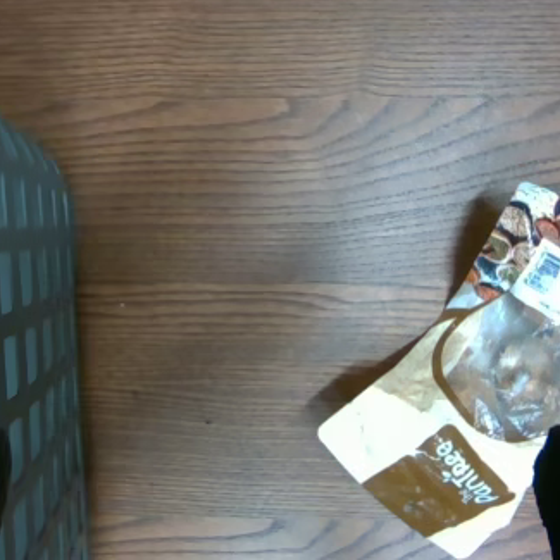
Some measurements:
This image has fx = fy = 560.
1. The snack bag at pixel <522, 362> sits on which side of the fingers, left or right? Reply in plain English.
Aligning the TCP with the snack bag at pixel <522, 362> requires a shift to the right.
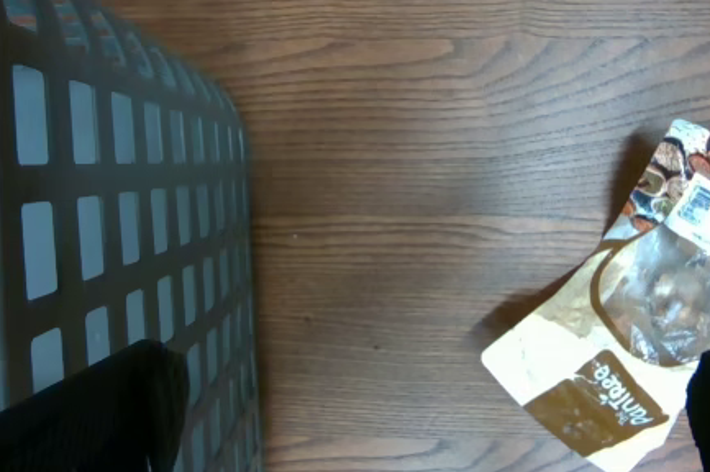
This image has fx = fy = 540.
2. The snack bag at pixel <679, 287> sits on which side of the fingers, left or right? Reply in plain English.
Aligning the TCP with the snack bag at pixel <679, 287> requires a shift to the right.
